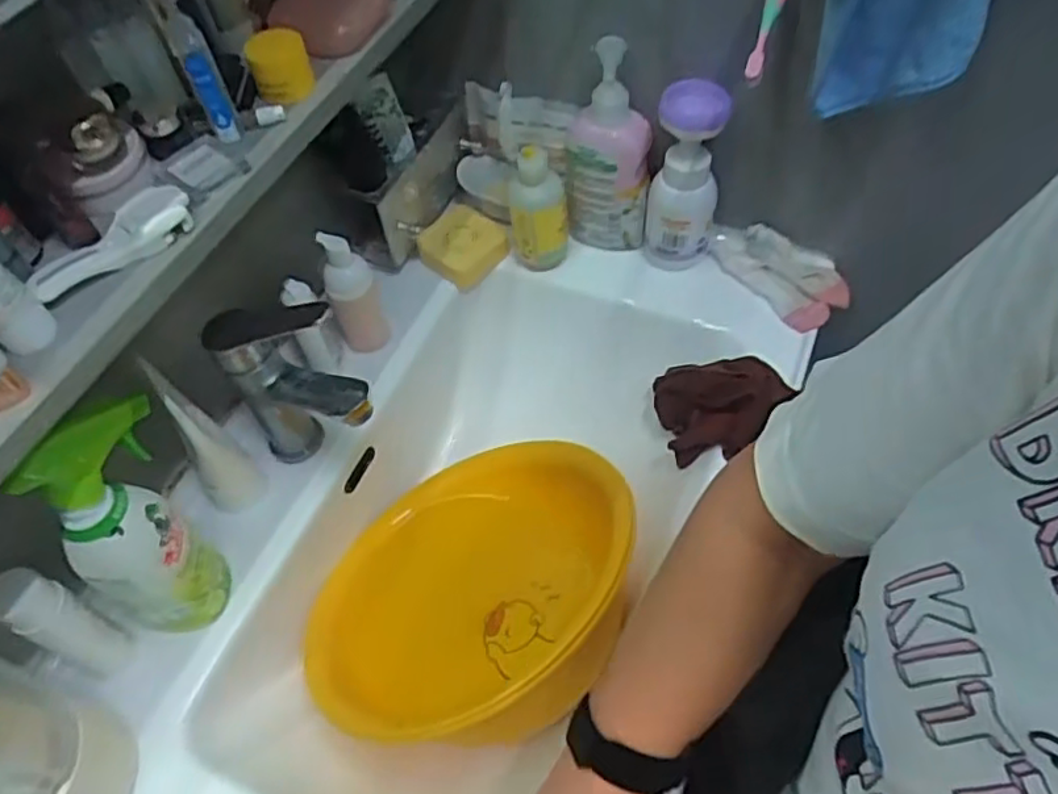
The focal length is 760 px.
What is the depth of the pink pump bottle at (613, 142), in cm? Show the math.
Edge pixels: (615, 35), (601, 249)
Real span: about 22.3 cm
Span in the image = sqrt((615 - 601)^2 + (249 - 35)^2) = 214 px
Distance = focal length * real span / span in the image = 760 * 22.3 / 214 = 79.2 cm
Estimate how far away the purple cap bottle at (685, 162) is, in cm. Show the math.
Edge pixels: (700, 78), (669, 269)
Real span: about 19.6 cm
Span in the image = sqrt((700 - 669)^2 + (269 - 78)^2) = 193 px
Distance = focal length * real span / span in the image = 760 * 19.6 / 193 = 77.2 cm
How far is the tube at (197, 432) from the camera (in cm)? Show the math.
Edge pixels: (138, 355), (243, 509)
Real span: about 15.8 cm
Span in the image = sqrt((243 - 138)^2 + (509 - 355)^2) = 186 px
Distance = focal length * real span / span in the image = 760 * 15.8 / 186 = 64.6 cm
